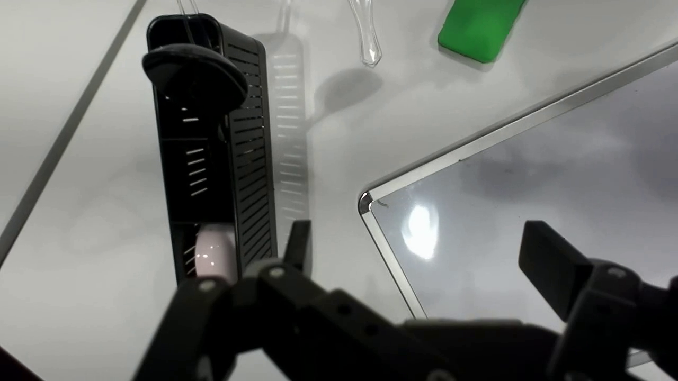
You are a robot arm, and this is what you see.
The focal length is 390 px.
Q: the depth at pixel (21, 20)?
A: approx. 444 millimeters
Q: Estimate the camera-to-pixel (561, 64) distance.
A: approx. 362 millimeters
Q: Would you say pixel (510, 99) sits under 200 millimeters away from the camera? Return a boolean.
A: false
